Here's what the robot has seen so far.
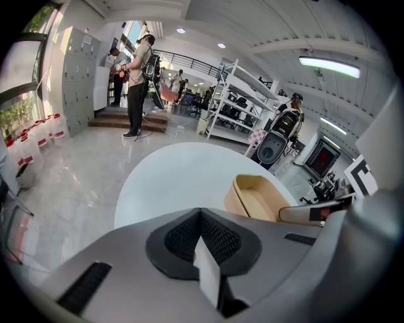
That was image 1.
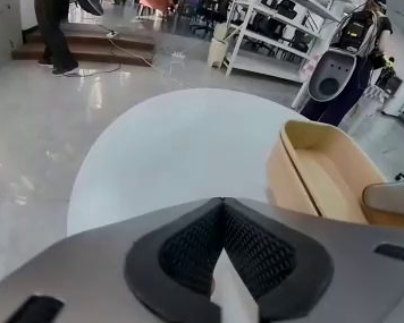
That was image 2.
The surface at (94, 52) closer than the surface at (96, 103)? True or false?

False.

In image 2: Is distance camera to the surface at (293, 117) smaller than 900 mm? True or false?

True.

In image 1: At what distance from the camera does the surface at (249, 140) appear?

I'd estimate 1888 mm.

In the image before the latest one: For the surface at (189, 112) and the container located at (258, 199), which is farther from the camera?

Farther: the surface at (189, 112)

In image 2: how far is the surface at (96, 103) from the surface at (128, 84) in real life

approx 387 mm

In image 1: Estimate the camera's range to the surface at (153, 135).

It's 1650 mm away.

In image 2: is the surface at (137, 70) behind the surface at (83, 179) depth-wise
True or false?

True.

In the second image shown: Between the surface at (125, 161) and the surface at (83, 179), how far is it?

Around 52 mm.

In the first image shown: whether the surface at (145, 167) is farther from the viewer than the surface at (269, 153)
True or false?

False.

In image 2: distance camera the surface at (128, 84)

That's 1425 mm.

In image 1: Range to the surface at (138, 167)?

Its depth is about 187 mm.

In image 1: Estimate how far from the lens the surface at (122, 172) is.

Around 868 mm.

